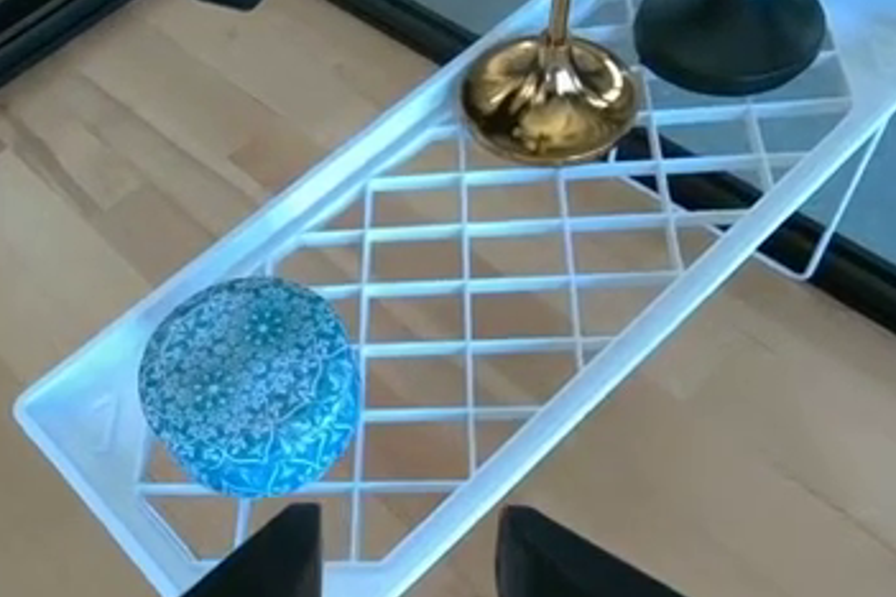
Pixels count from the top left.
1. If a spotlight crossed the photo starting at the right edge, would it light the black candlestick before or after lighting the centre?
before
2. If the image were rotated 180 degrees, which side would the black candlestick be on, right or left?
left
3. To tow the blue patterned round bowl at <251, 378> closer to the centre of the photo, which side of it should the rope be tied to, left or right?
right
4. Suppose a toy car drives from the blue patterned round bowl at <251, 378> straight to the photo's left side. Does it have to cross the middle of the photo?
no
